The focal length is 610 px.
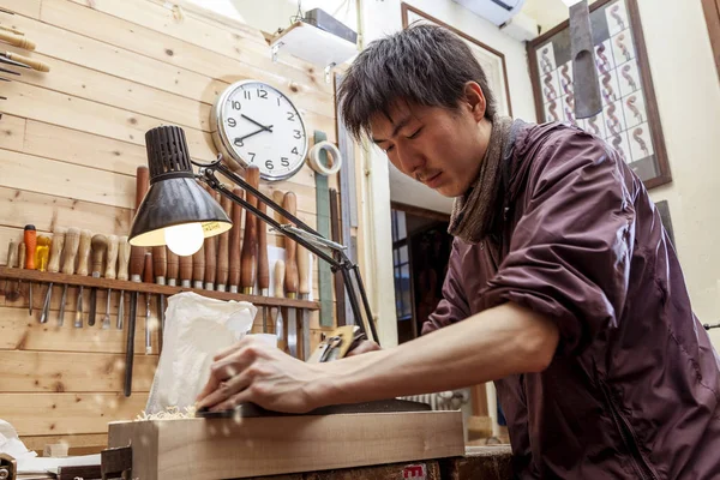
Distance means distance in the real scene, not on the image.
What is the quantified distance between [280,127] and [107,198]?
922mm

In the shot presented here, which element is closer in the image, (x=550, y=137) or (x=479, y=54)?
(x=550, y=137)

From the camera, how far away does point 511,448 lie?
1311 mm

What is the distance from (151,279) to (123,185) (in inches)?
16.1

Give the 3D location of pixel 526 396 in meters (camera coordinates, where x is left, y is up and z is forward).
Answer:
(-0.33, -0.31, 1.19)

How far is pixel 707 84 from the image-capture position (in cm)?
322

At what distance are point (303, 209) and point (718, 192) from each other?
212 centimetres

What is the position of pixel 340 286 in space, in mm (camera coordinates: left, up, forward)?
(96, -224, 2959)

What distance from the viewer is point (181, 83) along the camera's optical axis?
8.98ft

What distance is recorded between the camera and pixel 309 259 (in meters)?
2.87

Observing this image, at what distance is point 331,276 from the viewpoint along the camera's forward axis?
2.95 m

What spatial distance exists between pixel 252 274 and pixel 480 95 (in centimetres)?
163

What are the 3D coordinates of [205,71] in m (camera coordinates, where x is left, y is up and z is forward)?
(0.72, 0.79, 2.84)

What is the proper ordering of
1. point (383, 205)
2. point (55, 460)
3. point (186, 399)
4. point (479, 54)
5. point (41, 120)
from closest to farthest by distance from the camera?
point (55, 460) < point (186, 399) < point (41, 120) < point (383, 205) < point (479, 54)

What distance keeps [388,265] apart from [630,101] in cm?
174

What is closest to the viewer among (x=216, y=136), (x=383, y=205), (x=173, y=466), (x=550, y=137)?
(x=173, y=466)

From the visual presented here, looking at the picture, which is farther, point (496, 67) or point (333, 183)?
point (496, 67)

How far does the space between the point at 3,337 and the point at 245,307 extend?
83 centimetres

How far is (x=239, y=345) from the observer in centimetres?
93

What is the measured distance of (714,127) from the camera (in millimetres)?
3168

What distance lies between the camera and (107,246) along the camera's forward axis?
2.25 meters

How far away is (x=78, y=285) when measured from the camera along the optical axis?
7.08 ft

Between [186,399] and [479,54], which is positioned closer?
[186,399]
